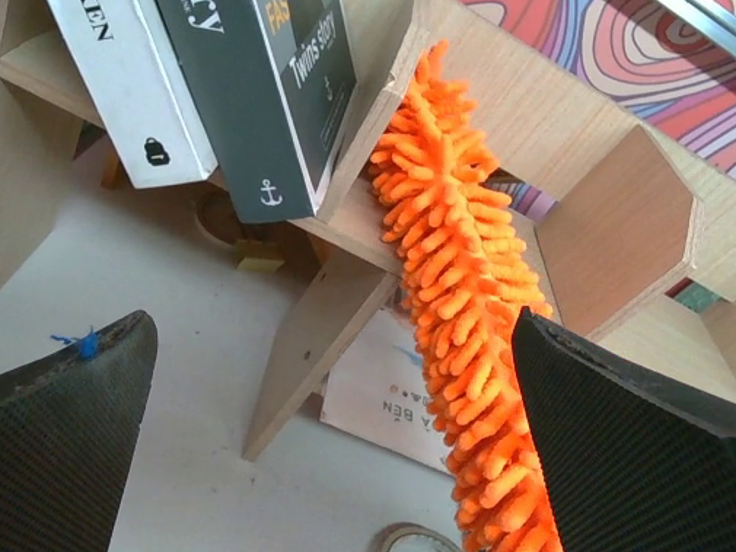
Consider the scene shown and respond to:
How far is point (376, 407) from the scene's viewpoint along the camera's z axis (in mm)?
409

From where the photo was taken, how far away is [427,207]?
0.315 m

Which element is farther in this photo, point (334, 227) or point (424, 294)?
point (334, 227)

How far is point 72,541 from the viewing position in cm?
10.3

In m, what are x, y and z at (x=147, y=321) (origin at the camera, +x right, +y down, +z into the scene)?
(-0.056, 0.011, 0.142)

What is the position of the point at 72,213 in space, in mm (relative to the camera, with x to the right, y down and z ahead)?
(-296, -63, 555)

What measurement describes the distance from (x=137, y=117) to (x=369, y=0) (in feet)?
0.671

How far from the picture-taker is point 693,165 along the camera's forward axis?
17.04 inches

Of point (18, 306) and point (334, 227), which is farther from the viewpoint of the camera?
point (18, 306)

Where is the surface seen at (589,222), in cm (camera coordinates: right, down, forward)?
(15.8, -3.9, 41.6)

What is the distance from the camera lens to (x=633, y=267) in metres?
0.356

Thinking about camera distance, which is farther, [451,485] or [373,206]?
[451,485]

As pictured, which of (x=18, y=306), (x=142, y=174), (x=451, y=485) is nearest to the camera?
(x=142, y=174)

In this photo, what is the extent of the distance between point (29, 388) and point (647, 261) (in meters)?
0.338

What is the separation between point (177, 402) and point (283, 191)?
0.937 ft

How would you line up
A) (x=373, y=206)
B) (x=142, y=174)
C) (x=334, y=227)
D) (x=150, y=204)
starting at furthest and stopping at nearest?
1. (x=150, y=204)
2. (x=373, y=206)
3. (x=334, y=227)
4. (x=142, y=174)

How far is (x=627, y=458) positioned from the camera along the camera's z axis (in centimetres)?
9.3

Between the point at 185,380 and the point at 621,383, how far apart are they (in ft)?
1.494

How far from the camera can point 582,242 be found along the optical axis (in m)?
0.415

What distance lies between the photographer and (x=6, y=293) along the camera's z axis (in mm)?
462

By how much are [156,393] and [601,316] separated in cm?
34.9

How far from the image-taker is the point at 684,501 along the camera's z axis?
79mm

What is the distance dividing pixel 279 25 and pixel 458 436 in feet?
0.640
